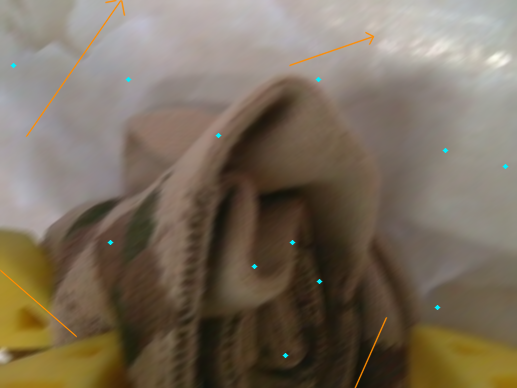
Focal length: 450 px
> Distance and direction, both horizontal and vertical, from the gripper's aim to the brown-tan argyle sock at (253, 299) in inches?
Left 0.2 inches, up 1.0 inches
